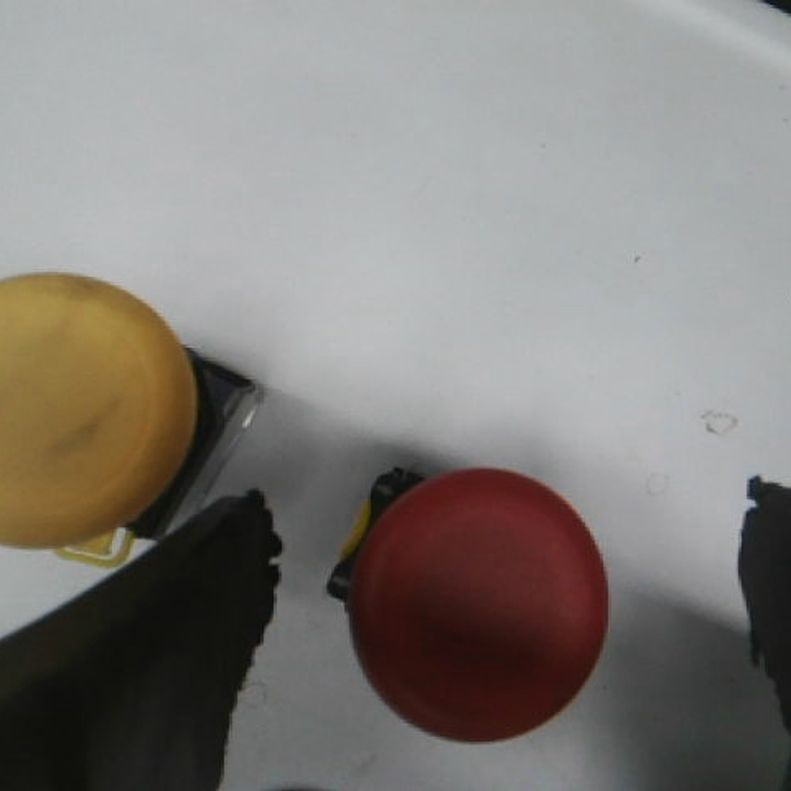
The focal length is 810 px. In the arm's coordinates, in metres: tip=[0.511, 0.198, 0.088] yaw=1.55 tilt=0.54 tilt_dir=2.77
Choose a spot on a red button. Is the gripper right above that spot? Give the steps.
Red button: at (478, 597)
Spot straight below the gripper: (499, 589)
Offset right in the image ≈ -0.003 m
Offset up in the image ≈ -0.001 m
Image right, in the arm's axes = (cos(yaw), sin(yaw)) = (cos(1.55), sin(1.55)) = (0.021, 1.000)
Image up, in the arm's axes = (-sin(yaw), cos(yaw)) = (-1.000, 0.021)
Move = offset right × image right + offset up × image up = -0.003 × (0.021, 1.000) + (-0.001) × (-1.000, 0.021) = (0.001, -0.003) m
Goal = tip + move = (0.511, 0.198) + (0.001, -0.003) = (0.512, 0.195) m
Length of the move = √(0.001² + (-0.003)²) = 0.003 m
Lined up (within 0.02 m)? 0.003 < 0.02, so yes
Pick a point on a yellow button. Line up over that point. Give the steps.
Yellow button: at (86, 378)
Spot straight below the gripper: (499, 589)
Offset right in the image ≈ -0.060 m
Offset up in the image ≈ 0.028 m
Image right, in the arm's axes = (cos(yaw), sin(yaw)) = (cos(1.55), sin(1.55)) = (0.021, 1.000)
Image up, in the arm's axes = (-sin(yaw), cos(yaw)) = (-1.000, 0.021)
Move = offset right × image right + offset up × image up = -0.060 × (0.021, 1.000) + 0.028 × (-1.000, 0.021) = (-0.029, -0.059) m
Goal = tip + move = (0.511, 0.198) + (-0.029, -0.059) = (0.482, 0.139) m
Length of the move = √((-0.029)² + (-0.059)²) = 0.066 m
Lined up already (within 0.02 m)? 0.066 ≥ 0.02, so no
